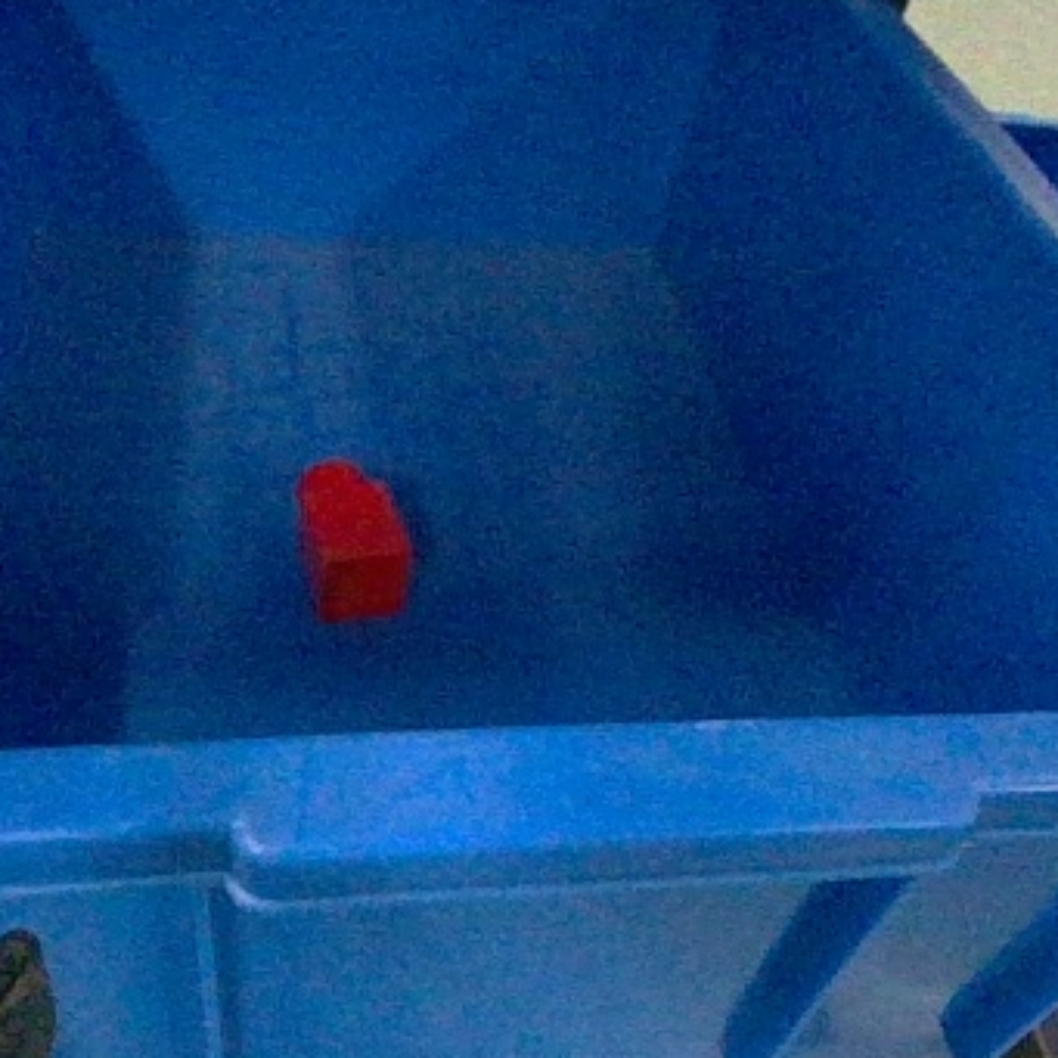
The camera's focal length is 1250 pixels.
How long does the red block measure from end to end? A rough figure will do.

2 inches

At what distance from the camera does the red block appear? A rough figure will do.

17 inches

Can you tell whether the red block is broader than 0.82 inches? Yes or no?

yes

